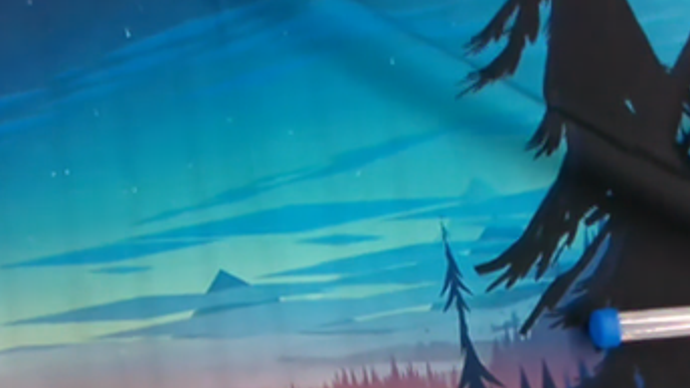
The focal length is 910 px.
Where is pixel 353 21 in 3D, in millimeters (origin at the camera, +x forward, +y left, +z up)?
(556, -4, 103)

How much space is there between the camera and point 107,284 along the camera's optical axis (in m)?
0.53

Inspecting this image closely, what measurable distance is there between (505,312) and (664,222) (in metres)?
0.10

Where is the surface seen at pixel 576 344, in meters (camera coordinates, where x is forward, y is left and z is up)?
(0.543, -0.134, -0.089)

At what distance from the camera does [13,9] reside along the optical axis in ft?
1.80

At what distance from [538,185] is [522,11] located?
0.10 m

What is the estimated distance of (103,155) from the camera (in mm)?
540

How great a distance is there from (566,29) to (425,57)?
0.280ft

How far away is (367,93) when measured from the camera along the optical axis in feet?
1.81

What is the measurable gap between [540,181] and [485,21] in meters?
0.10

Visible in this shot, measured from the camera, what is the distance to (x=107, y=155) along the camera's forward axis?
21.28 inches

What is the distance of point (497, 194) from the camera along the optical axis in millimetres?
551

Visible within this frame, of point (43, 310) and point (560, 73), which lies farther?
point (560, 73)

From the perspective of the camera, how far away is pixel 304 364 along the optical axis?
0.53m

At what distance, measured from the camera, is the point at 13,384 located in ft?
1.71

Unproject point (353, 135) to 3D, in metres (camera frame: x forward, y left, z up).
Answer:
(0.550, -0.005, 0.035)

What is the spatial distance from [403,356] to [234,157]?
156 millimetres

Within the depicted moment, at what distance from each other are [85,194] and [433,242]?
21.1cm

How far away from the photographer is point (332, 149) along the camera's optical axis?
0.55 metres
